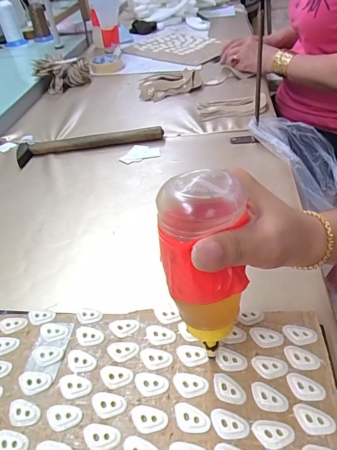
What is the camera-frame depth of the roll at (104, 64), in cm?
94.2
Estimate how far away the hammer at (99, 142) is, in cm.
60.9
